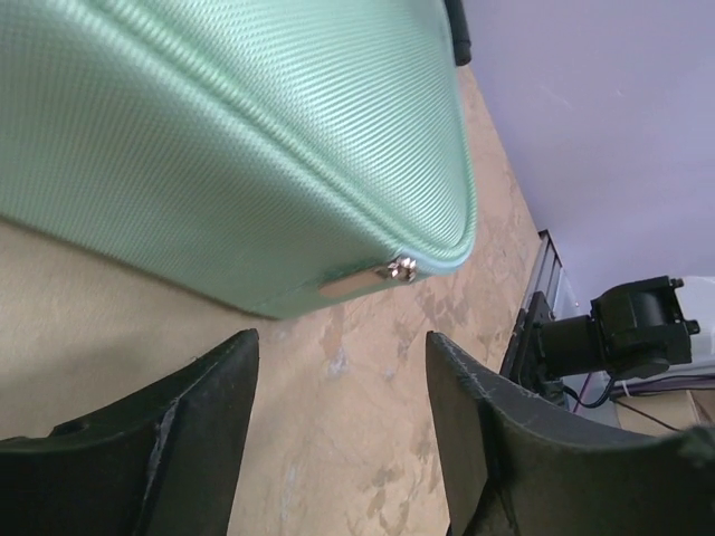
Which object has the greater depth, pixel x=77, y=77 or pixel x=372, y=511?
pixel x=372, y=511
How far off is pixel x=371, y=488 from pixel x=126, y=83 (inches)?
8.6
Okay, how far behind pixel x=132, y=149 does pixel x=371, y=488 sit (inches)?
5.1
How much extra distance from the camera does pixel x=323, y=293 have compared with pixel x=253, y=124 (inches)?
2.5
